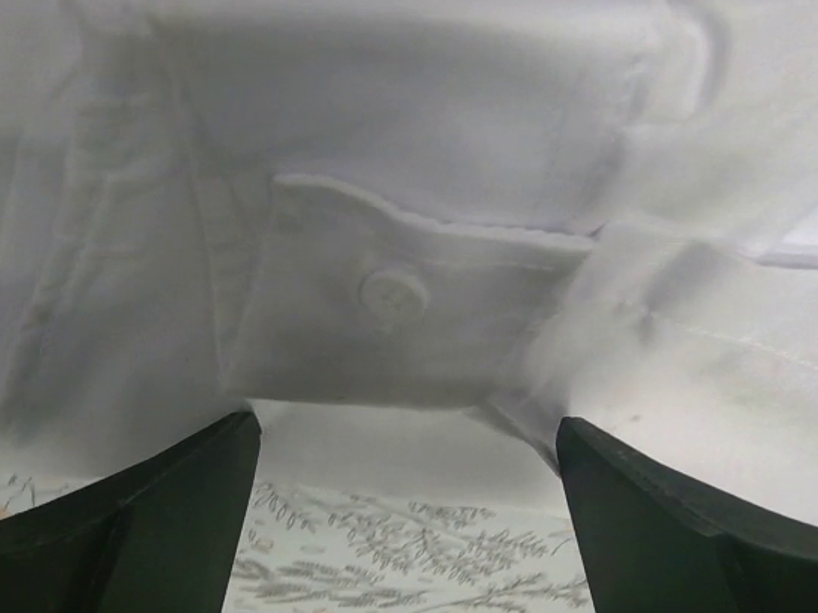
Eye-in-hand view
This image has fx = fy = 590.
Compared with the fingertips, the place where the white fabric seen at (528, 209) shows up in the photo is higher.
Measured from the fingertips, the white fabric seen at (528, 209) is 6.2 centimeters away.
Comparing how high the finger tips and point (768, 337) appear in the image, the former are lower.
